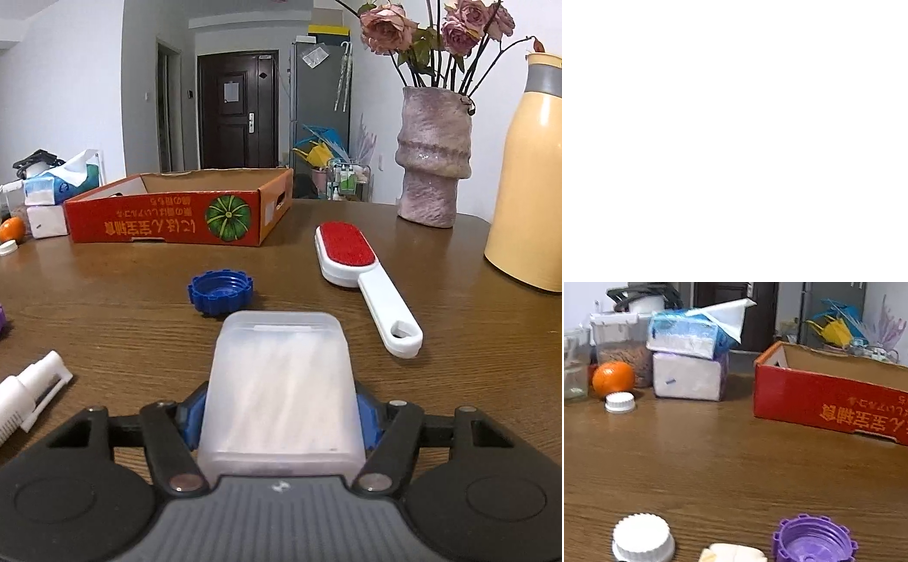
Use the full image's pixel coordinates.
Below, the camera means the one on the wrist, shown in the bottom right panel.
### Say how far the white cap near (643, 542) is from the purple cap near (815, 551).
Around 11.1 centimetres.

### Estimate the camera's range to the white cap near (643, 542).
Around 19.4 centimetres.

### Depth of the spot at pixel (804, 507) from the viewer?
Around 26.4 centimetres.

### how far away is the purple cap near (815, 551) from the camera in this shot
Around 20.4 centimetres.

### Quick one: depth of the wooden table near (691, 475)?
Around 30.0 centimetres.

